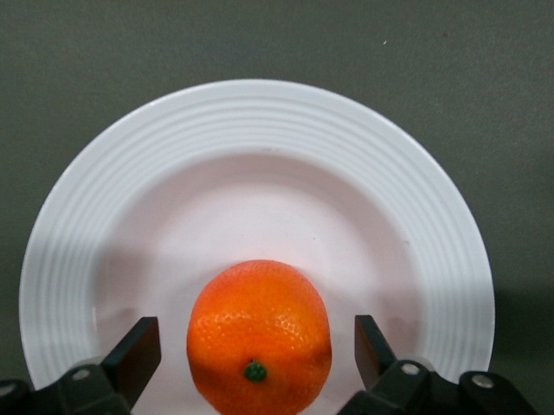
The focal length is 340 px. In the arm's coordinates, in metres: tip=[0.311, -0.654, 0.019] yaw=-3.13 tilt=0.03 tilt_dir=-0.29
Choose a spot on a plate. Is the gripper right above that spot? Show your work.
Plate: pixel (259, 137)
Going straight down, the gripper lands at: (258, 337)
Gap right in the image ~ 0.003 m
Gap up in the image ~ 0.097 m
Image right, in the arm's axes = (cos(yaw), sin(yaw)) = (cos(-3.13), sin(-3.13)) = (-1.000, -0.012)
Image up, in the arm's axes = (-sin(yaw), cos(yaw)) = (0.012, -1.000)
Move = gap right * image right + gap up * image up = 0.003 * (-1.000, -0.012) + 0.097 * (0.012, -1.000) = (-0.002, -0.097) m
Goal = tip + move = (0.311, -0.654) + (-0.002, -0.097) = (0.309, -0.751) m
Distance to move = sqrt((-0.002)**2 + (-0.097)**2) = 0.097 m
Lined up (within 0.02 m)? 0.097 >= 0.02, so no
